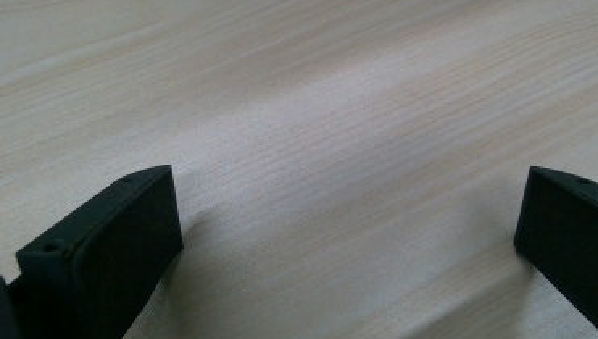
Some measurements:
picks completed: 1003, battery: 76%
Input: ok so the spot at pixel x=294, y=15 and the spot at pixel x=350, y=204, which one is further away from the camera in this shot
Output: spot at pixel x=294, y=15
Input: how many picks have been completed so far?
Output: 1003 picks have been completed.
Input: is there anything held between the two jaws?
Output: no, the jaws are open and there's nothing between them.
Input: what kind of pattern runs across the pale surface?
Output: streaky wood grain lines
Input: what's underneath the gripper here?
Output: it's a light, wood-look surface, like a tabletop.
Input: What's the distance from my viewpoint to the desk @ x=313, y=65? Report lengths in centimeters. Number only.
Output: 12.8
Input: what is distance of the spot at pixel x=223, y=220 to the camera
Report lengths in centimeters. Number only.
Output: 10.6
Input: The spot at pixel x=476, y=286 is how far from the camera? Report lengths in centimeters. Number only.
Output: 9.5
